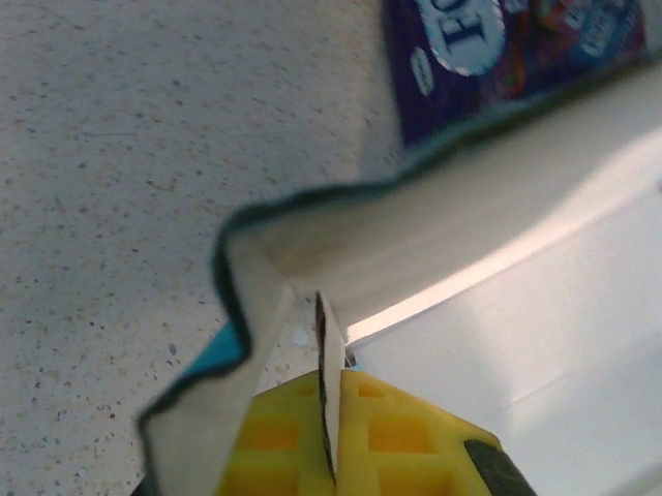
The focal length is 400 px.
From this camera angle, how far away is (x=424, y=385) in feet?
0.662

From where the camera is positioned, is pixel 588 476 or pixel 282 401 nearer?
pixel 282 401

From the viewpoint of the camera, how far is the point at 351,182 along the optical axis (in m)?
0.220

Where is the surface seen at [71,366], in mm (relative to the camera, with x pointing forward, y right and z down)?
(194, -126, 58)

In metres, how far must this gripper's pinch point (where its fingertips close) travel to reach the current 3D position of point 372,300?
0.112

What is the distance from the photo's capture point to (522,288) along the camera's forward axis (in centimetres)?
21.2

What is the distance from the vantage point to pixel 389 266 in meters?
0.207

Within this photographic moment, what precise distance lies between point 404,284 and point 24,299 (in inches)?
7.46

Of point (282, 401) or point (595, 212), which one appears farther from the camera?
point (595, 212)

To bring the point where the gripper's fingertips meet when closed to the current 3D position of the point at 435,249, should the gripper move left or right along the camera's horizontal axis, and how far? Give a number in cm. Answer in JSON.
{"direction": "right", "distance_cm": 5.4}

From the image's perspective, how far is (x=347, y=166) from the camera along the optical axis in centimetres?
22.1

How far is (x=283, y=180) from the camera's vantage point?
0.217 meters

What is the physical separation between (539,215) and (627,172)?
0.057 m

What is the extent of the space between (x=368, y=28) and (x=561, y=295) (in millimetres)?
185

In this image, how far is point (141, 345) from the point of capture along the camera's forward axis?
0.651 ft

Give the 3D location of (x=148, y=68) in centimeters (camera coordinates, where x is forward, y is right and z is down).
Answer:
(21.9, -10.0, -9.8)

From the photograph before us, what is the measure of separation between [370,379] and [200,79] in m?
0.199

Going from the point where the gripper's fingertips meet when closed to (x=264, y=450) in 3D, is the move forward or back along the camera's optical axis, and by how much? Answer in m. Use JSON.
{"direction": "back", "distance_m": 0.030}

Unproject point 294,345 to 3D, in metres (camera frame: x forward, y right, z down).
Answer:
(0.205, -0.019, 0.050)

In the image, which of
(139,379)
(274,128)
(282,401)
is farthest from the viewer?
(274,128)

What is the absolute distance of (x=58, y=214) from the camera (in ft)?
0.668

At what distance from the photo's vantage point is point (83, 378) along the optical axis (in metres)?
0.194

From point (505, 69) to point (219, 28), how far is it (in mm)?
157

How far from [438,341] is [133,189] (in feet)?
0.576

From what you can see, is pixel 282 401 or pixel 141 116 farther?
pixel 141 116

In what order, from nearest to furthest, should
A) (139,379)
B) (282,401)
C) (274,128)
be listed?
(282,401), (139,379), (274,128)

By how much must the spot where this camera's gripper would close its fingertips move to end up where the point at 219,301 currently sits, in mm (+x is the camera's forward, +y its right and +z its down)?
(112, -58, -7)
